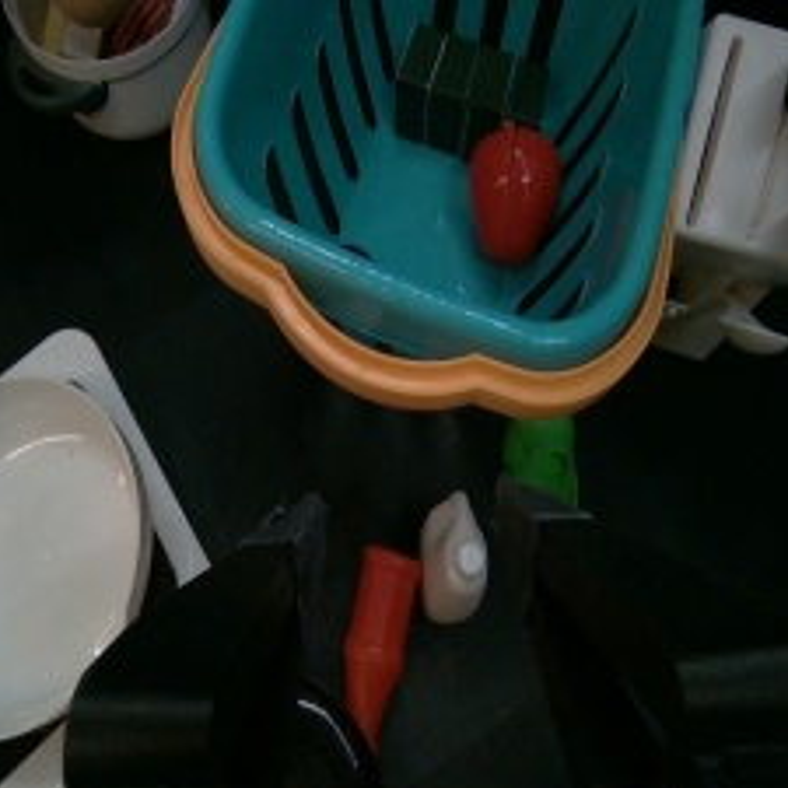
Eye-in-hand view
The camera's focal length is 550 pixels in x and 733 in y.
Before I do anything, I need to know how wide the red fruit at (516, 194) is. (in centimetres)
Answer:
4.3
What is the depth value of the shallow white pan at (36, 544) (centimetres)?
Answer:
25.7
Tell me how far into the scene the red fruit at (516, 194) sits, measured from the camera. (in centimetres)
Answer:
29.2
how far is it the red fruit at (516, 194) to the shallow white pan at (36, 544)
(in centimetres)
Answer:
27.3
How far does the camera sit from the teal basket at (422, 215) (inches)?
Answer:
13.1
